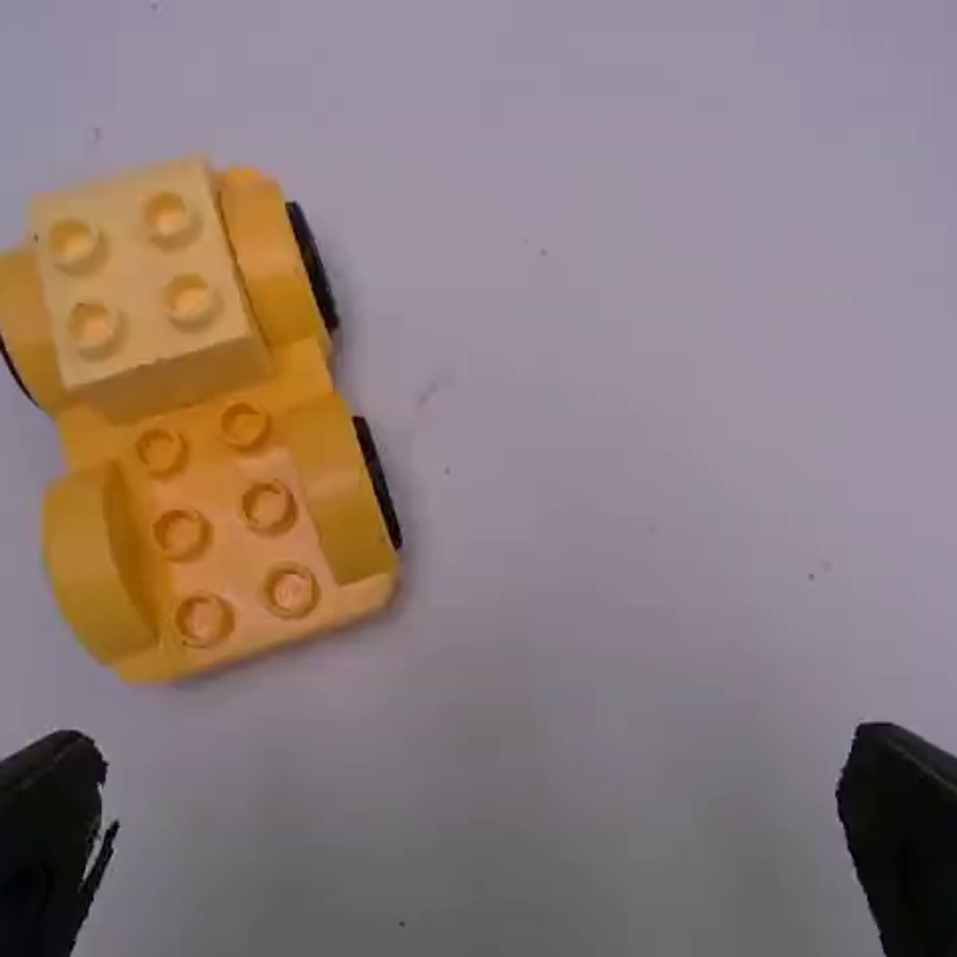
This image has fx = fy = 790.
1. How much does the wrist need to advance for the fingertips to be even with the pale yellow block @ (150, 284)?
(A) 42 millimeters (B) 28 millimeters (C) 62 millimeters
(C)
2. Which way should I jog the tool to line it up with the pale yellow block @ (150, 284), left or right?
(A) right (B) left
(B)
